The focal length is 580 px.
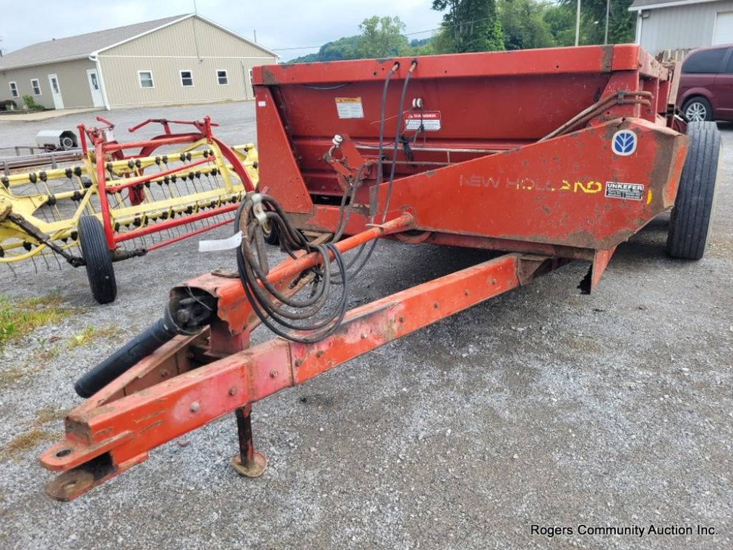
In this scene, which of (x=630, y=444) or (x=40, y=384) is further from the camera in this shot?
(x=40, y=384)

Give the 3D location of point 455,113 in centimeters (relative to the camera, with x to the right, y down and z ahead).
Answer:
(52, -95, 341)

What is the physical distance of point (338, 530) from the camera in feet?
7.00

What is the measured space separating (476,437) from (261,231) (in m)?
1.38

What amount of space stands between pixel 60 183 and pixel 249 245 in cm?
1015

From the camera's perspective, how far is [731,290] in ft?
13.5

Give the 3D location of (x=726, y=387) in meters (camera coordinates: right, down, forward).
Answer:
(1.82, 0.57, 2.91)

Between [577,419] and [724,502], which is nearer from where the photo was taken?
[724,502]

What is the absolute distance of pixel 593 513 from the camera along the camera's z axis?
217 cm

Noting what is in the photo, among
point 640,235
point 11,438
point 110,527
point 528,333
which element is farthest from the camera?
point 640,235

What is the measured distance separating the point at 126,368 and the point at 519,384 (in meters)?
1.93

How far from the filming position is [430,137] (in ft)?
11.8

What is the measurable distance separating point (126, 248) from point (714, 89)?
12.0 meters

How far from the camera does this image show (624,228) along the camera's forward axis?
9.39ft

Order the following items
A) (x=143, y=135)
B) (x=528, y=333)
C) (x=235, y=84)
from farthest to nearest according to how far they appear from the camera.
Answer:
(x=235, y=84) > (x=143, y=135) > (x=528, y=333)

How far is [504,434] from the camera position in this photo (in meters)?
2.64

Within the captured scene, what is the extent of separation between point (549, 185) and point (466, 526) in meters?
1.71

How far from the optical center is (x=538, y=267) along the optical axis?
3291 mm

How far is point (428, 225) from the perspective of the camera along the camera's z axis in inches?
134

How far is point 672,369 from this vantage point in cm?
310

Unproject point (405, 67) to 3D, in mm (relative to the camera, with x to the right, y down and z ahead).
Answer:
(218, -1170, 3263)

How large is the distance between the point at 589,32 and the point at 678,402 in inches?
1721

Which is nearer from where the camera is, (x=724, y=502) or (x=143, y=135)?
(x=724, y=502)
